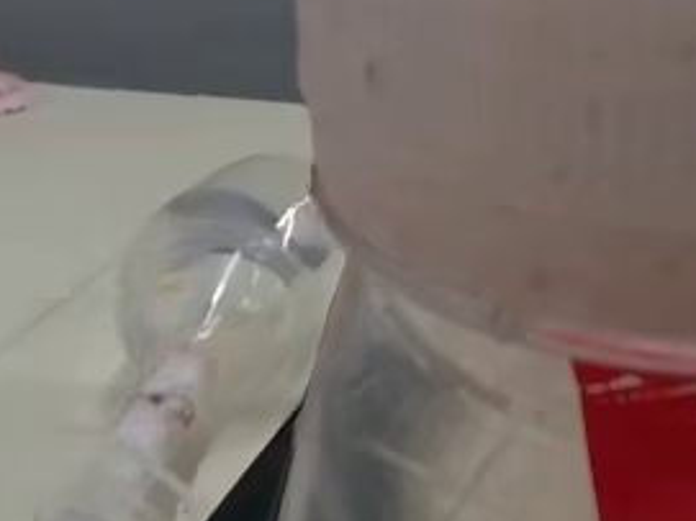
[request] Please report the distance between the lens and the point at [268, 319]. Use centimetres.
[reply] 33.4 cm or so.
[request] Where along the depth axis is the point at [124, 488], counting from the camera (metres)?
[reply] The point at [124, 488] sits about 0.260 m away.
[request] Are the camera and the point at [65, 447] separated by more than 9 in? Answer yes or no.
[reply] Yes
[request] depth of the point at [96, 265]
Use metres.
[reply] Looks like 0.448 m.
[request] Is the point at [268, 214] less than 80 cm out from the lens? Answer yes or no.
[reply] Yes
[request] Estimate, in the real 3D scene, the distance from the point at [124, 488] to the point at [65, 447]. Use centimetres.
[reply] About 7.0 cm apart.
